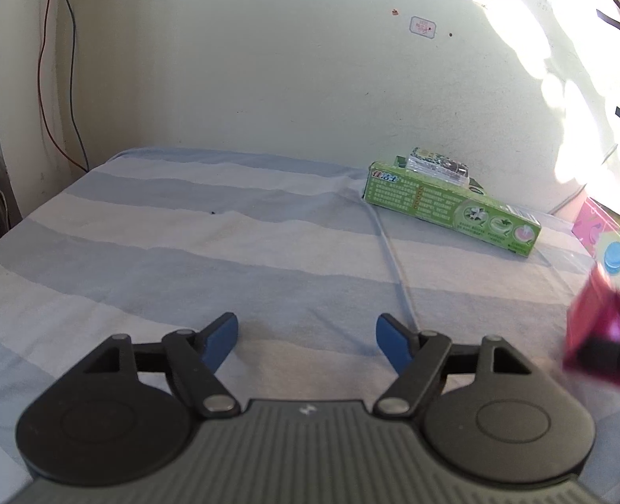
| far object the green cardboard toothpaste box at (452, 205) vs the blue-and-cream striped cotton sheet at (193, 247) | the green cardboard toothpaste box |
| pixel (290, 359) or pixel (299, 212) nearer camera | pixel (290, 359) |
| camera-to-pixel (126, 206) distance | 242 mm |
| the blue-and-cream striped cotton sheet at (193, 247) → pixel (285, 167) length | 182 mm |
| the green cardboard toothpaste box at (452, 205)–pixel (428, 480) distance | 276 mm |
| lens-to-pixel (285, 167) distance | 349 mm |
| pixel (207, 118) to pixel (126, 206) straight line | 184 mm |
